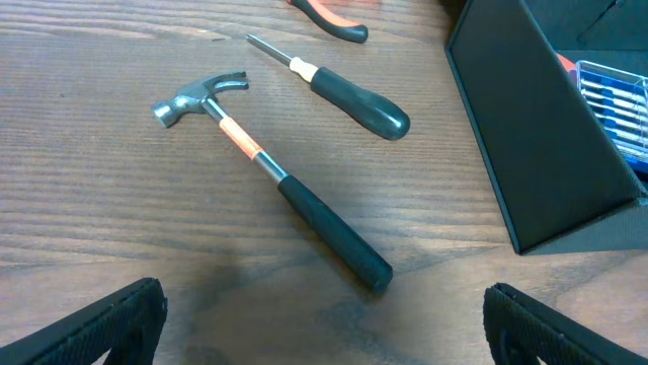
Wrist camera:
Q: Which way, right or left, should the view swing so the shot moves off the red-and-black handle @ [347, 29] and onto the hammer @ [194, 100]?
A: left
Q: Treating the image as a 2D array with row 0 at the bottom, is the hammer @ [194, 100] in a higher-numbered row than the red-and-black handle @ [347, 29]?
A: no
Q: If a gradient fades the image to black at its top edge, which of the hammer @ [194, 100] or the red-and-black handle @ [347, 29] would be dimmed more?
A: the red-and-black handle
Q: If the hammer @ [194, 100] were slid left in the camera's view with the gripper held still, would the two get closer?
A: no
